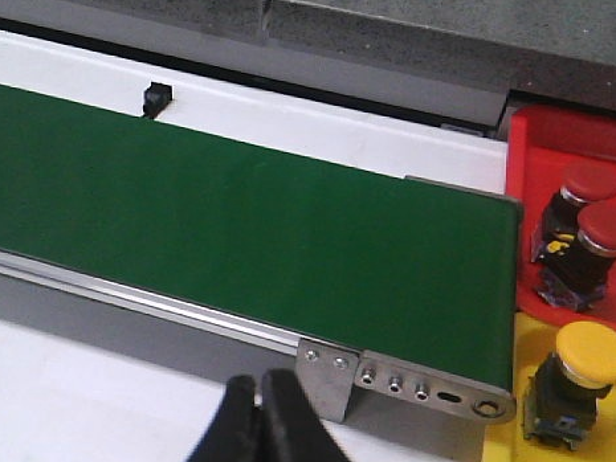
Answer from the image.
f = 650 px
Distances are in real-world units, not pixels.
How far from the spot at 371,330 is the spot at 374,372? Tell me briefly.
Answer:
Estimated: 2.2 cm.
Let me check the distance from the spot at 130,204 to the spot at 70,283. Tell me briefly.
Answer:
Around 6.5 cm, point to point.
How far back from the lens is the spot at 130,204? Tell me briefly.
Answer:
40.4 cm or so.
whats closer to the camera the spot at 105,148 or the spot at 374,372
Answer in a sentence.
Answer:
The spot at 374,372 sits closer.
When you look at this picture and think about how far things are from the camera, which would you say is nearer, the spot at 49,302 or the spot at 371,330? Answer in a sentence.
Answer:
That's the spot at 371,330.
Work out how far the spot at 70,283 is from the camera's viewpoint. Tell me briefly.
Answer:
36.7 cm from the camera.
For the log: distance between the spot at 383,297 and the spot at 49,302? Answer in a sentence.
Answer:
The distance is about 22.7 cm.
Estimate the distance from the camera to the spot at 383,297. Tell me briefly.
Answer:
Maybe 36.9 cm.
